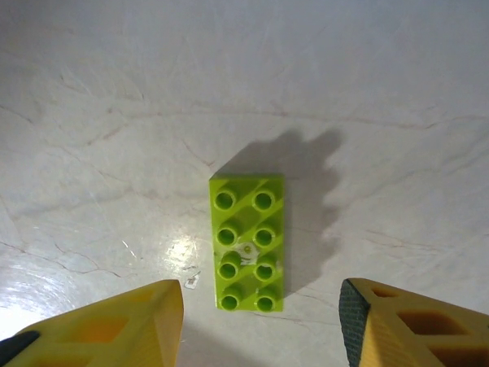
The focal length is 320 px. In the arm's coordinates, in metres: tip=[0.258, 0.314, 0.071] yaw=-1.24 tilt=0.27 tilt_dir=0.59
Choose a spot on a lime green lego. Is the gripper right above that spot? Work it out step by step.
Lime green lego: pixel (246, 203)
Spot straight below the gripper: (268, 240)
Error right in the image ≈ -0.008 m
Error up in the image ≈ 0.016 m
Image right, in the arm's axes = (cos(yaw), sin(yaw)) = (cos(-1.24), sin(-1.24)) = (0.325, -0.946)
Image up, in the arm's axes = (-sin(yaw), cos(yaw)) = (0.946, 0.325)
Move = error right * image right + error up * image up = -0.008 * (0.325, -0.946) + 0.016 * (0.946, 0.325) = (0.013, 0.013) m
Goal = tip + move = (0.258, 0.314) + (0.013, 0.013) = (0.271, 0.327) m
Length of the move = sqrt(0.013^2 + 0.013^2) = 0.018 m
Lined up (within 0.02 m)? 0.018 < 0.02, so yes
